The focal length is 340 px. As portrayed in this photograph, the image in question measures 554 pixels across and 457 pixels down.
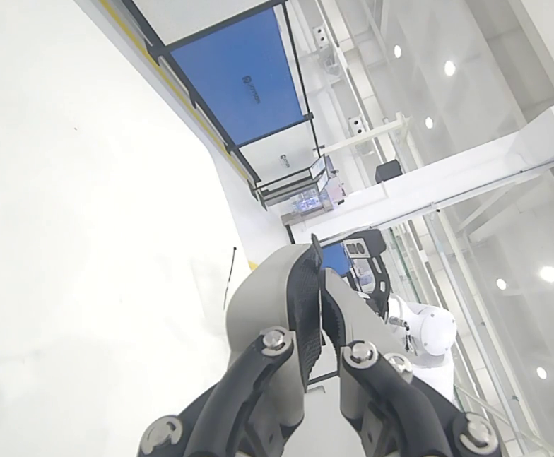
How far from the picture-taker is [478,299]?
4207 mm

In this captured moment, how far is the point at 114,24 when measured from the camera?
209.3 cm

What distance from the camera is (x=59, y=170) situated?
0.312 metres

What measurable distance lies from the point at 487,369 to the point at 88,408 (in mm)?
5371

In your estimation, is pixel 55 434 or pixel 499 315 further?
pixel 499 315

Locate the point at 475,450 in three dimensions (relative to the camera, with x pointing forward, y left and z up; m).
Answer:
(0.059, -0.042, -0.047)

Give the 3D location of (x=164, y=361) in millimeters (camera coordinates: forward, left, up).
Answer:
(332, 116, -139)

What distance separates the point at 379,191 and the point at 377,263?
9.534 feet

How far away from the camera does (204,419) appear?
71 mm

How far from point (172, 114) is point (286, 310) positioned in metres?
0.634

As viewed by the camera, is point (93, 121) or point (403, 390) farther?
point (93, 121)

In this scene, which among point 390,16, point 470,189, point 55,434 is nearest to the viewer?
point 55,434

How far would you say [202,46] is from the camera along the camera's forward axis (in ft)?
8.172

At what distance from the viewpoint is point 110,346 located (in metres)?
0.276

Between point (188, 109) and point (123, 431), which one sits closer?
point (123, 431)

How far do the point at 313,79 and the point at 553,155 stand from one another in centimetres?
338.9

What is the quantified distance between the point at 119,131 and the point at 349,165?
469.2 cm

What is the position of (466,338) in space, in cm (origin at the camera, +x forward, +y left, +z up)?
(458.0, -296.7, -171.0)

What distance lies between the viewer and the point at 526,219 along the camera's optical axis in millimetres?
3244

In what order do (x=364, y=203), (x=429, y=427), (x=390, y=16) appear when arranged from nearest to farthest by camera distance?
(x=429, y=427), (x=364, y=203), (x=390, y=16)

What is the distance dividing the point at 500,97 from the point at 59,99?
3812 millimetres

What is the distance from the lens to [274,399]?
0.086 metres

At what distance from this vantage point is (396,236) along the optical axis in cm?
505.8
